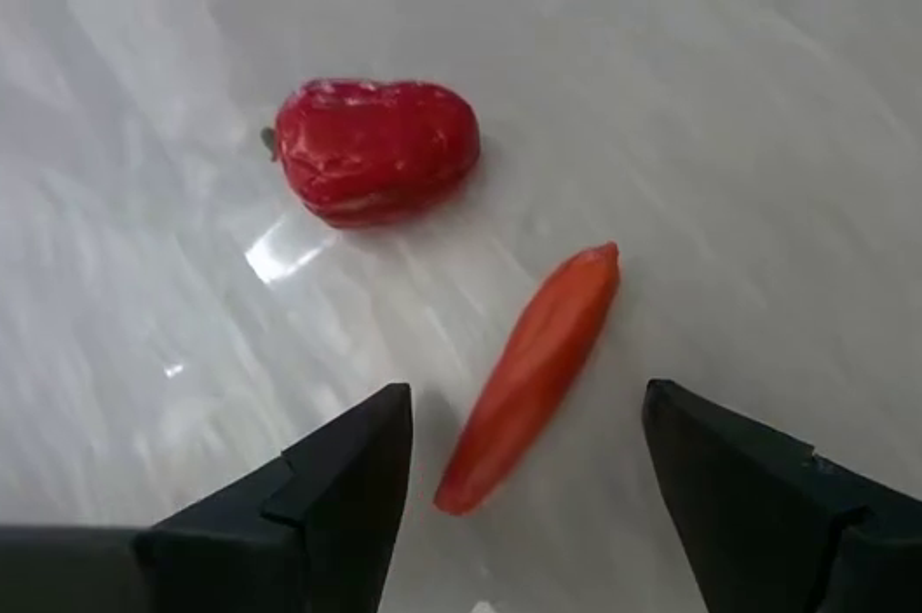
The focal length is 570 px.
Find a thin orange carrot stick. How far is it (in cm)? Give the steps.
Pixel: (530, 377)
Endpoints: (464, 512), (601, 246)
Size in pixels = √((601 - 464)² + (512 - 246)²) = 299 px
Actual size ≈ 5.7 cm
Distance = focal length × actual size / size in pixels = 570 × 5.7 / 299 = 10.9 cm
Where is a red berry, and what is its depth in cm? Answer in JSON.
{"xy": [373, 148], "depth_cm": 10.4}
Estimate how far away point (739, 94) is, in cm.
11.6
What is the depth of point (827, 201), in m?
0.110
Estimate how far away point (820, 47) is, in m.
0.116
